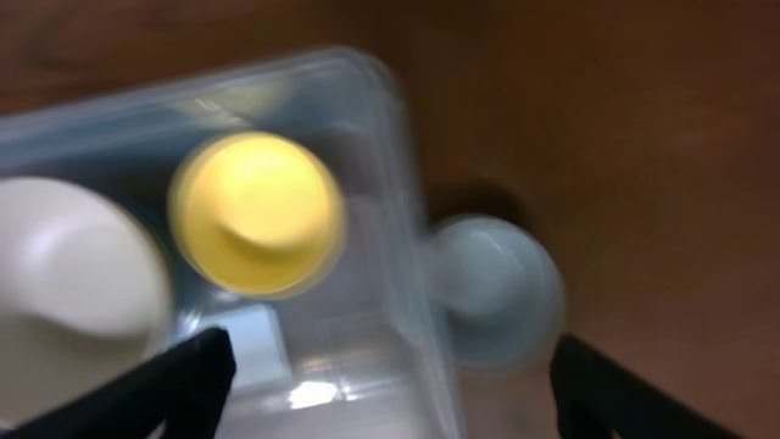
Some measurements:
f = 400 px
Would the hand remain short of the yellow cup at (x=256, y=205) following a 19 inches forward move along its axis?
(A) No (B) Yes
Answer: A
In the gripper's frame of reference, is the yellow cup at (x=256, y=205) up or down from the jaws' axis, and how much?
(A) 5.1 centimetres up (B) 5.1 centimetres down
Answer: B
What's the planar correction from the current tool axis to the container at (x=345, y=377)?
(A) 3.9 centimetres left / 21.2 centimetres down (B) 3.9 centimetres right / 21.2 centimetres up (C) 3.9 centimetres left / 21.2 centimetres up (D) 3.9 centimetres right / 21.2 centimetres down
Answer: A
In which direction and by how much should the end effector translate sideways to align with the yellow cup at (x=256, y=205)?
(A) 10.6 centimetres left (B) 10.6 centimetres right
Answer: A
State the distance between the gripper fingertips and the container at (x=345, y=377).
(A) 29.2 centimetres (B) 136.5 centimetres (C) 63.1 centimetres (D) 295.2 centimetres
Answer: A
